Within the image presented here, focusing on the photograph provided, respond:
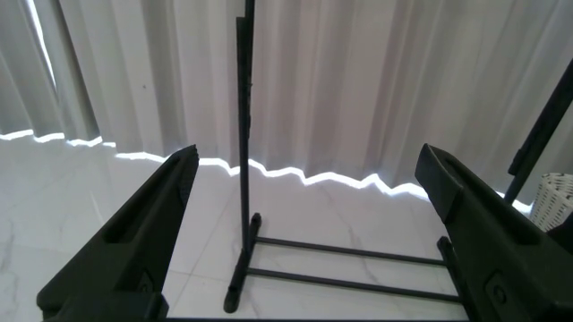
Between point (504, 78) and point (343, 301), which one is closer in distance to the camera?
point (343, 301)

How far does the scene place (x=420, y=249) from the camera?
1077 mm

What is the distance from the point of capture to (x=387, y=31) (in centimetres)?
104.1

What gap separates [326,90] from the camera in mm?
1175

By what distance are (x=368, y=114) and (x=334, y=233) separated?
0.499 meters

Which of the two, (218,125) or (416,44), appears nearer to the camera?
(416,44)

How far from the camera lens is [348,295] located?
2.960 feet

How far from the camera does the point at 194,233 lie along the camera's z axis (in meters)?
1.070

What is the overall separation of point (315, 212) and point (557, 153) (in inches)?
38.47

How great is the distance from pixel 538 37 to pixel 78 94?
74.85 inches

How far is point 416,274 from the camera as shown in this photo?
0.986 meters

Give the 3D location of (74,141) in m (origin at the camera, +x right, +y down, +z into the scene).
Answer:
(-1.095, -0.107, 1.510)

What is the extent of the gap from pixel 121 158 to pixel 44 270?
2.077 ft

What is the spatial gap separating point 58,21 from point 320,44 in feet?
3.665

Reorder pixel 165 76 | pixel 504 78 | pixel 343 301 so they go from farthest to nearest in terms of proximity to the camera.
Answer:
pixel 165 76
pixel 504 78
pixel 343 301

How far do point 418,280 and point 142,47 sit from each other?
1.342 meters

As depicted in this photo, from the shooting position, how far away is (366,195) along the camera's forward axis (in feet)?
4.330

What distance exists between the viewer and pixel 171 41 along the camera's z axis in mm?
1171

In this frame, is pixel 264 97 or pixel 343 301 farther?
pixel 264 97

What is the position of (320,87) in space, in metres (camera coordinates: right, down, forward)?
(0.146, -0.300, 1.166)

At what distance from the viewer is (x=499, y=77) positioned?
3.408 ft

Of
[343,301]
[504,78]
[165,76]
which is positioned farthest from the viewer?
[165,76]

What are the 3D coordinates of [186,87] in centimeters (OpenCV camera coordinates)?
(-41.3, -31.8, 123.3)
